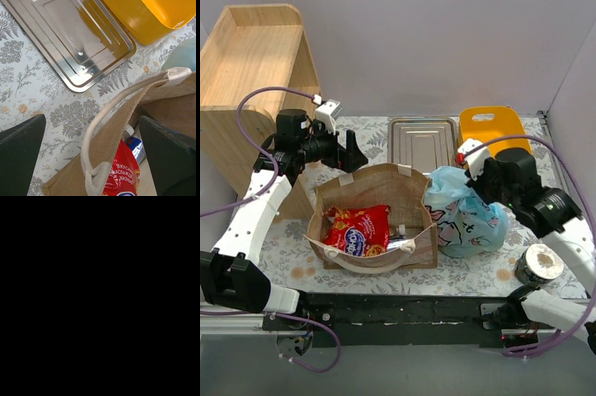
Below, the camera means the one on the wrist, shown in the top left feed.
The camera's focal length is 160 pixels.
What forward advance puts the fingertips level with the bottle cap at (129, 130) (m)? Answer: 0.112 m.
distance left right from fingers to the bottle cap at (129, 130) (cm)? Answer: Right: 9.1 cm.
